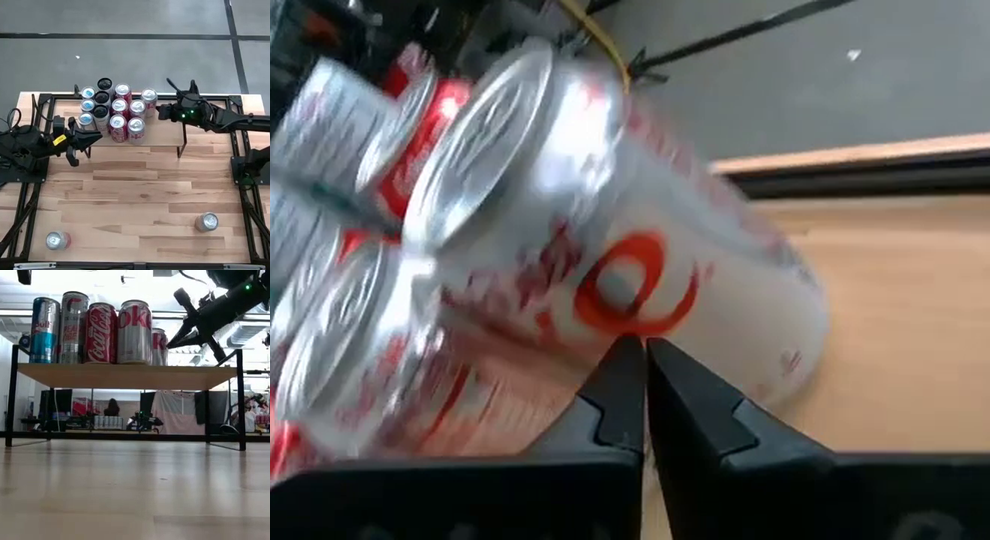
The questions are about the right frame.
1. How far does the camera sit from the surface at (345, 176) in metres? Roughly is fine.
0.2 metres.
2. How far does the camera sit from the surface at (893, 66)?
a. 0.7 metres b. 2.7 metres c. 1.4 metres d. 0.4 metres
c
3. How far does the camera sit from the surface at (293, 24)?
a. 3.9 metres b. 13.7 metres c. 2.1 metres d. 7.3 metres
c
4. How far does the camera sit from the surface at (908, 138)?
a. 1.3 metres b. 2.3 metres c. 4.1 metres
a
